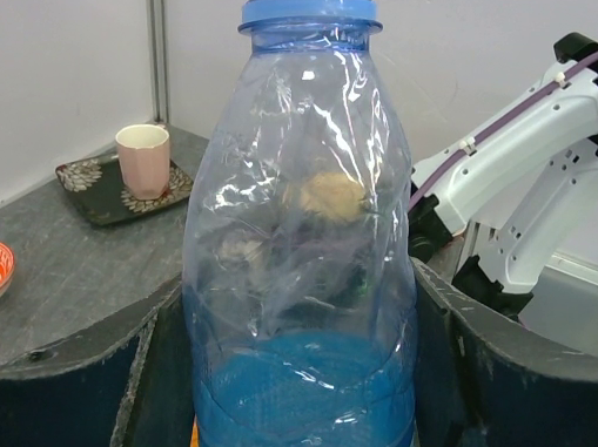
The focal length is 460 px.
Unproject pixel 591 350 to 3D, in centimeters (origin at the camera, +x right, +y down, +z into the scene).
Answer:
(44.3, 19.2, 68.2)

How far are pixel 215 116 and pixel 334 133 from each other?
973mm

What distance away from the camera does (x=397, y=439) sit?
0.348 feet

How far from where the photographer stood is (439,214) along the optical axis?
1.354 feet

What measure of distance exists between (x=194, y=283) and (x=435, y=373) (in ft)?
0.19

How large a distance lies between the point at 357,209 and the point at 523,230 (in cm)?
48.2

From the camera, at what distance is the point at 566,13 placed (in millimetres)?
643

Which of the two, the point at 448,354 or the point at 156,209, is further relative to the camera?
the point at 156,209

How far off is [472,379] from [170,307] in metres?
0.07

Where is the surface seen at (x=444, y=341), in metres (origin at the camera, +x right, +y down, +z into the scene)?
(0.031, 0.025, 0.098)

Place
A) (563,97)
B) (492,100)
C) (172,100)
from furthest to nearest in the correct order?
(172,100), (492,100), (563,97)

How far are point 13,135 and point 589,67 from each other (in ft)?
2.68

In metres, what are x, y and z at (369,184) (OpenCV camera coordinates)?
(0.015, -0.008, 0.095)

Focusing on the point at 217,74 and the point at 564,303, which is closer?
the point at 564,303

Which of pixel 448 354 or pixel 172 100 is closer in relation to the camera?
pixel 448 354

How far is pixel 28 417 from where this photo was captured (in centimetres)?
5.3

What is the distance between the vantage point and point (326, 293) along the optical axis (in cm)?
9.6

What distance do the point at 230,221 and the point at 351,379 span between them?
1.65 inches

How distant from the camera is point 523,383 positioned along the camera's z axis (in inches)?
2.47

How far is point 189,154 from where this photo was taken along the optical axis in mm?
949

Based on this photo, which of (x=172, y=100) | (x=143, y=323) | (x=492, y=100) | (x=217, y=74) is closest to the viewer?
(x=143, y=323)

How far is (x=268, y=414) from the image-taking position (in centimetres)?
9.7

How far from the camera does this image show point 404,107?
0.83 m
